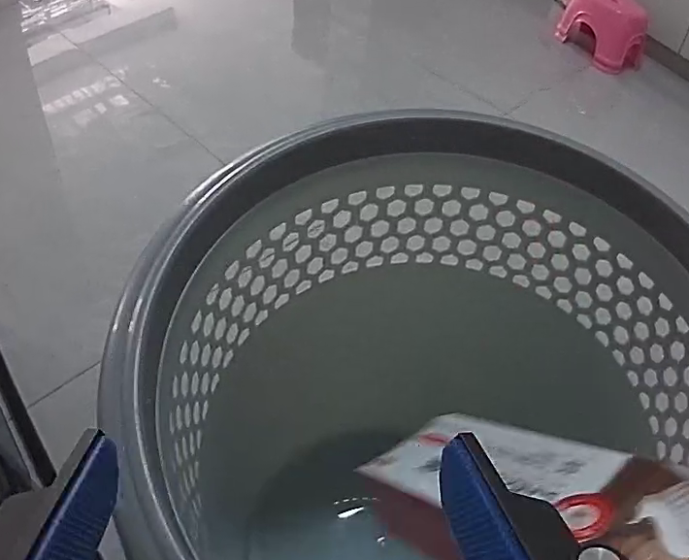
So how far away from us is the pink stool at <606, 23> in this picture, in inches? 70.1
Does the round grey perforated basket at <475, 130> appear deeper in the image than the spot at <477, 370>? No.
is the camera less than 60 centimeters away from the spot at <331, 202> Yes.
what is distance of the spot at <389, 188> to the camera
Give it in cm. 28.1
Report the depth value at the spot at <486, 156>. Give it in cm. 27.6
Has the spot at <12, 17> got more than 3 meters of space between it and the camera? No.
